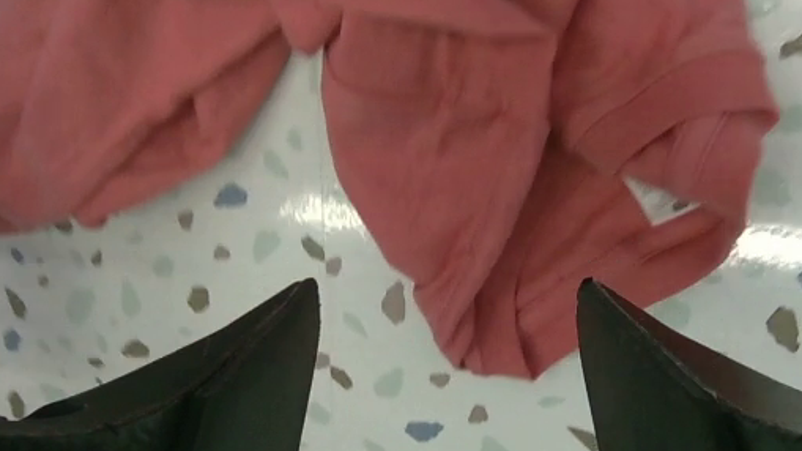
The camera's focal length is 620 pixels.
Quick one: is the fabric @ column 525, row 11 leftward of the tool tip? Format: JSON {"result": false}
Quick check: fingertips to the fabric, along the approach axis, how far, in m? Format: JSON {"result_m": 0.105}
